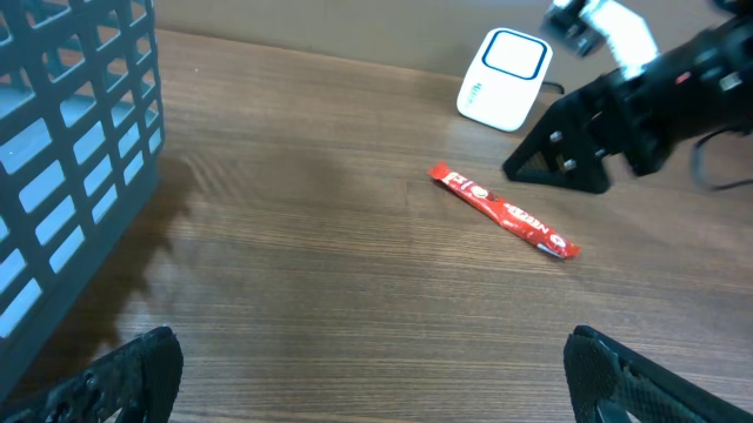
- the red stick pack L/R: Right
- the red stick pack distance from lens: 356 mm
